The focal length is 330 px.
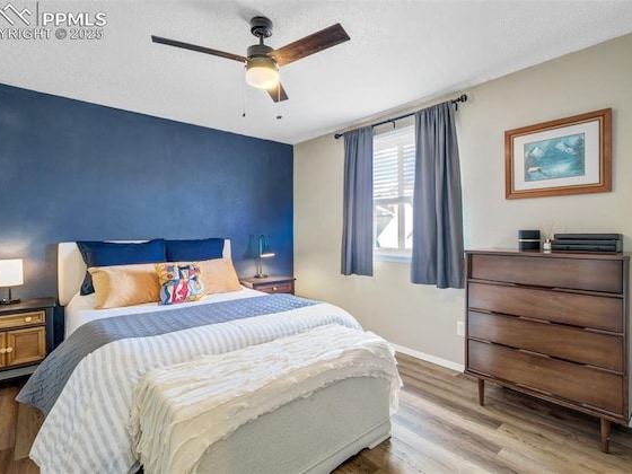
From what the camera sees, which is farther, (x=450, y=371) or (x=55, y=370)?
(x=450, y=371)

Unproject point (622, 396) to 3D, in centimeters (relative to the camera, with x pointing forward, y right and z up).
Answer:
(172, 165, -86)

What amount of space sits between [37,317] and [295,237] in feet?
9.33

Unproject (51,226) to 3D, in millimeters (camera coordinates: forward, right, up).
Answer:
(3077, -2410, 98)

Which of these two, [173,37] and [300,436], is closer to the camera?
[300,436]

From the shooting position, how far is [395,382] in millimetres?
2018

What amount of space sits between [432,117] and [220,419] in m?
2.85

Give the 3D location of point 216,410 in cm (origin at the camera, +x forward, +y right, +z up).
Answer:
(130, -39, -68)

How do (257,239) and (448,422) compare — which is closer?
(448,422)

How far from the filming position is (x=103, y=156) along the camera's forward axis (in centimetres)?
333

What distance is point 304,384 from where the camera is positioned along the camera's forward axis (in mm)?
1570

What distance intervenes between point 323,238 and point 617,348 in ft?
9.87

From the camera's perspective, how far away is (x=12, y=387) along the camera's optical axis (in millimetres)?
2690

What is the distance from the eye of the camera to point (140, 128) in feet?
11.5

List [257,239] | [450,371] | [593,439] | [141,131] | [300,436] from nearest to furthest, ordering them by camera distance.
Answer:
[300,436] < [593,439] < [450,371] < [141,131] < [257,239]

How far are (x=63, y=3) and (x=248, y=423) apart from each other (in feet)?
7.99

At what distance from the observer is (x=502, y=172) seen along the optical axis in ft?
8.63

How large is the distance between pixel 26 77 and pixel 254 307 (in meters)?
2.61

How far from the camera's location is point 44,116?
304 centimetres

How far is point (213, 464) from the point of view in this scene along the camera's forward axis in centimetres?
128

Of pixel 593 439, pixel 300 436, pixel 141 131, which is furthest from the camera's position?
pixel 141 131

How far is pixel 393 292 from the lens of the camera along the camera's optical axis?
11.2ft

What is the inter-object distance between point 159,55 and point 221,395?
229cm
